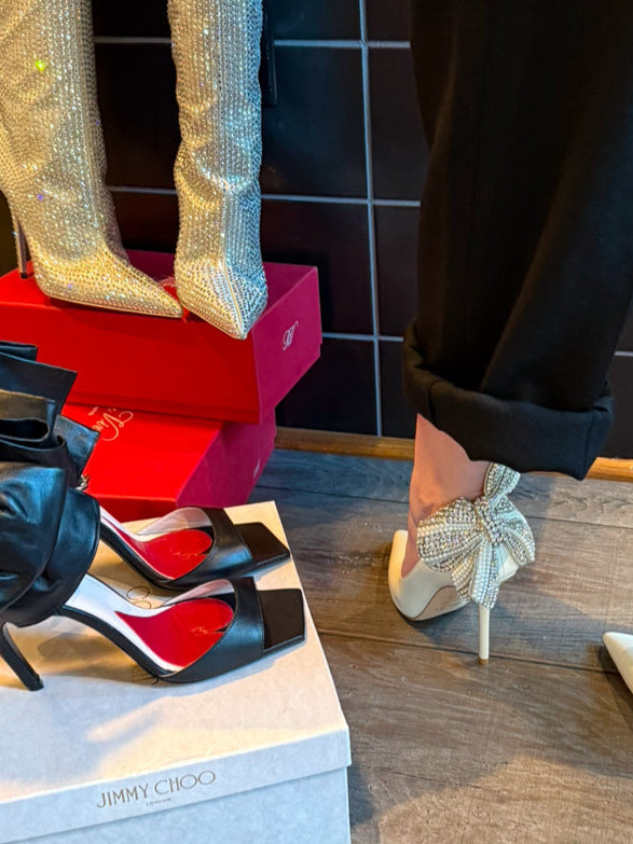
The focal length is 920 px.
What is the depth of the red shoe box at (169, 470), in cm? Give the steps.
Opposite edges: (62, 413), (275, 427)
Actual size ≈ 18.7 cm
Size in pixels = √((275 - 62)² + (427 - 413)²) = 213 px
Distance from the camera = focal length × actual size / size in pixels = 920 × 18.7 / 213 = 80.8 cm
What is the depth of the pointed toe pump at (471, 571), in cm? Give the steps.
Opposite edges: (498, 464), (427, 621)
Actual size ≈ 13.1 cm
Size in pixels = √((498 - 427)² + (621 - 464)²) = 172 px
Distance from the camera = focal length × actual size / size in pixels = 920 × 13.1 / 172 = 70.1 cm
